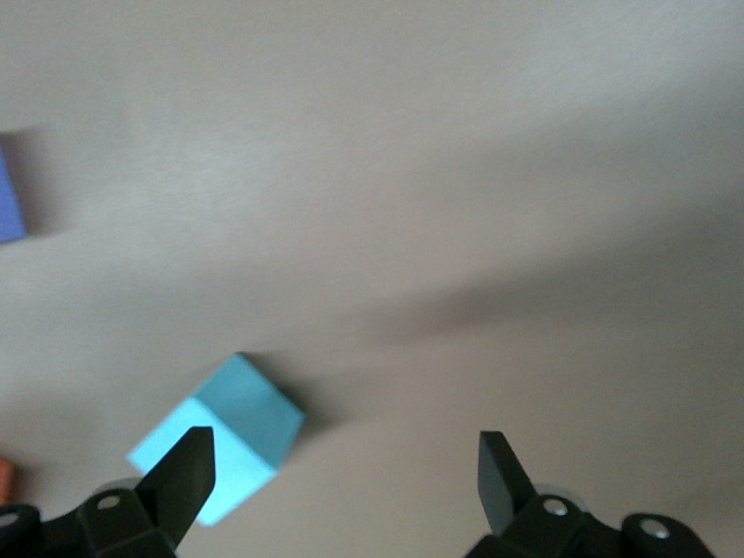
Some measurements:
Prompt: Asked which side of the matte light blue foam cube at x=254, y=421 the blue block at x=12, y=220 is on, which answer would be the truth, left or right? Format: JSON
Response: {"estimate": "left"}

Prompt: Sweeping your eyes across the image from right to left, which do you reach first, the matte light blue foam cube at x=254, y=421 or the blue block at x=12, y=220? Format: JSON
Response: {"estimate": "the matte light blue foam cube"}

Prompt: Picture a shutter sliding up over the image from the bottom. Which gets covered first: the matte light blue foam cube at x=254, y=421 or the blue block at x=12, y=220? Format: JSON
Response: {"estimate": "the matte light blue foam cube"}

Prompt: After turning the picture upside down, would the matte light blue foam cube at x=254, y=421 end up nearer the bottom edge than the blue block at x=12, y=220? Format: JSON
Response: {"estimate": "no"}

